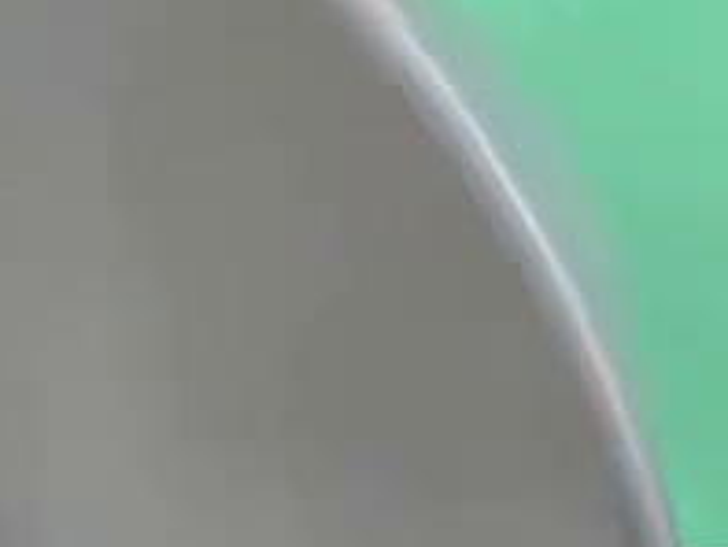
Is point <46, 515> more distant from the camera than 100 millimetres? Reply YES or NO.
YES
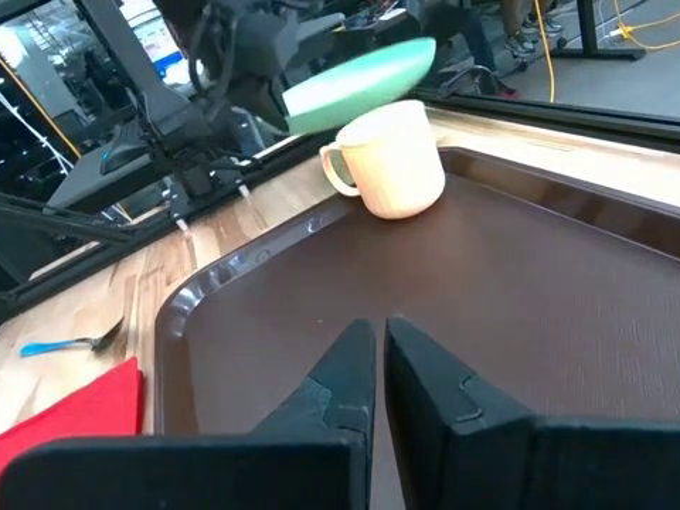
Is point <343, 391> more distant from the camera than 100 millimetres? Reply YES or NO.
NO
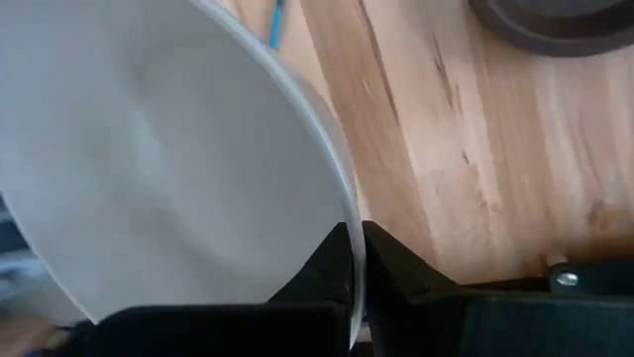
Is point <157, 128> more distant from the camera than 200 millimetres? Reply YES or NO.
NO
